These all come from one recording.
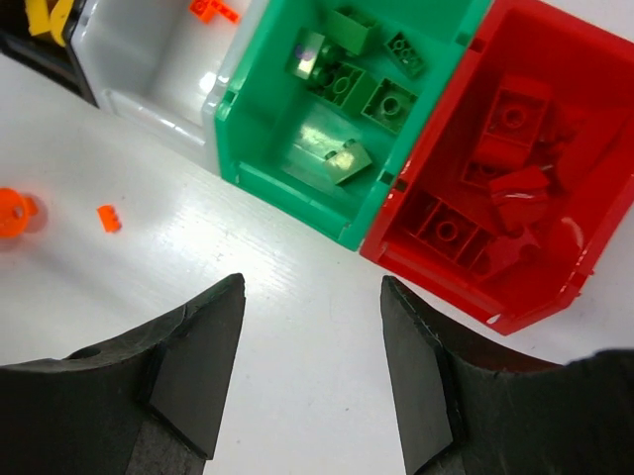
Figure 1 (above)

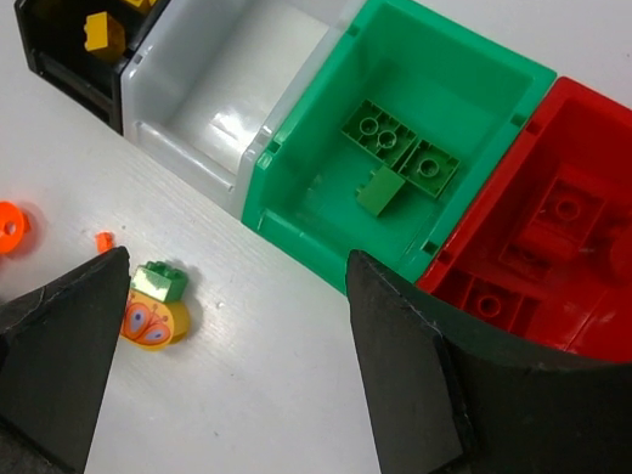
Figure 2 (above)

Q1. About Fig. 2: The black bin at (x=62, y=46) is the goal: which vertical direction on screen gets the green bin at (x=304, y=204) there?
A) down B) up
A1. B

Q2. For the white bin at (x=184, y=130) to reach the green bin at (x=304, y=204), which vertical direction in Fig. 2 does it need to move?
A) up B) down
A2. B

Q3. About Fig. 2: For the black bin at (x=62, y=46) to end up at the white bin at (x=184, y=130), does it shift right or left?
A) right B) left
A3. A

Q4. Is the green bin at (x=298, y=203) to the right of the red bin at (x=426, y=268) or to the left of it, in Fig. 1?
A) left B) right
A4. A

